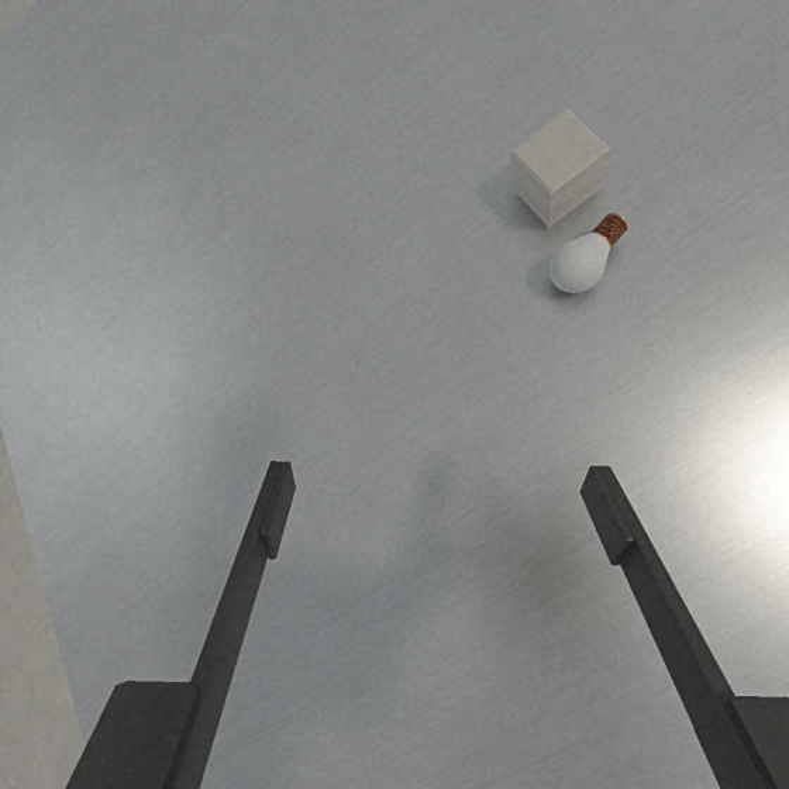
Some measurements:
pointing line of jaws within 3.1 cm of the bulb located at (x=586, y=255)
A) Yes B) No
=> B
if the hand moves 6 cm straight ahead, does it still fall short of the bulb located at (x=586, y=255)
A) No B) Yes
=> B
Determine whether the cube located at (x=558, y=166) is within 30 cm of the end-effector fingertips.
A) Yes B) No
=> A
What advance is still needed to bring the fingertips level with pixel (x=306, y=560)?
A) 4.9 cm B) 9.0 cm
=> A
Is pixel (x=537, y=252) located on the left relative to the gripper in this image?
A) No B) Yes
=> A
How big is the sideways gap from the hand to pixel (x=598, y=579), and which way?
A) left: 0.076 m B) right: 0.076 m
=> B
